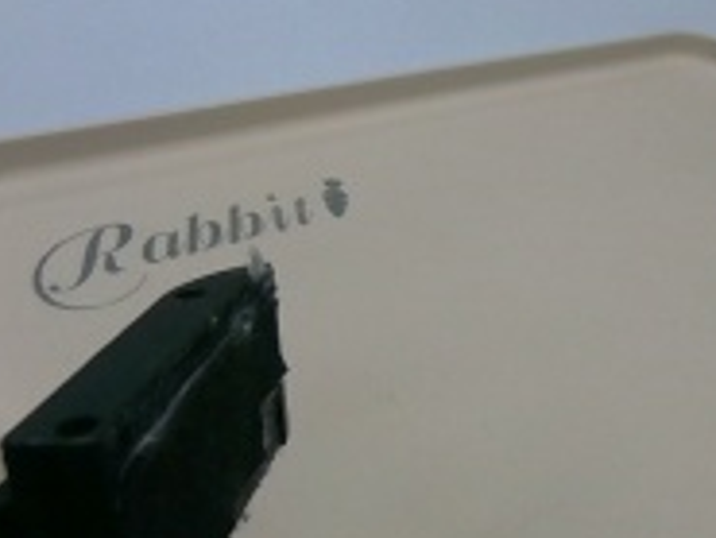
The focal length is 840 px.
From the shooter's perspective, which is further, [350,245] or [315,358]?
[350,245]

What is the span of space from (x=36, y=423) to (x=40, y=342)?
0.590ft

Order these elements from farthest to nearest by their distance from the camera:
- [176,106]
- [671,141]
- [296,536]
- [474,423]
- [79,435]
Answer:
[671,141], [176,106], [474,423], [296,536], [79,435]

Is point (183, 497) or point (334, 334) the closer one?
point (183, 497)

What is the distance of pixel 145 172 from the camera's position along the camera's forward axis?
0.30 meters

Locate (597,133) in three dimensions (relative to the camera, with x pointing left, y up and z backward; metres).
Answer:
(-0.107, 0.061, -0.363)

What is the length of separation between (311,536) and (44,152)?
0.514ft

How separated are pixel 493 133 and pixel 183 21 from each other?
0.14m

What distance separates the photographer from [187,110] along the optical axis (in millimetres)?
311

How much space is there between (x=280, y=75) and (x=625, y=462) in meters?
0.21

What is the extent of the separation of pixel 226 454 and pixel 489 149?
0.887 ft

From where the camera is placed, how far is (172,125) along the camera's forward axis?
30.9 cm

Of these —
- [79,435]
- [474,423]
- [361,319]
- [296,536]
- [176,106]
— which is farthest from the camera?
[176,106]

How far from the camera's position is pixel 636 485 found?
229 millimetres

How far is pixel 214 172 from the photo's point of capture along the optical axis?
304mm

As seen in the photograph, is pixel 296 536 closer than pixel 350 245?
Yes

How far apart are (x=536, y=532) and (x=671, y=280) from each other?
0.410 ft

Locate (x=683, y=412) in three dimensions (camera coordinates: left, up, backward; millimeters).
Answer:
(-102, -45, -251)

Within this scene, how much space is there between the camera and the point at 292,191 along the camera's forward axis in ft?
0.99

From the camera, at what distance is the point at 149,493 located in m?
0.07

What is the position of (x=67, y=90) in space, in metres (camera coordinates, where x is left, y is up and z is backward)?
(0.103, 0.065, -0.331)

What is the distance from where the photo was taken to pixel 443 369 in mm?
253

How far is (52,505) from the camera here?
7.1 cm
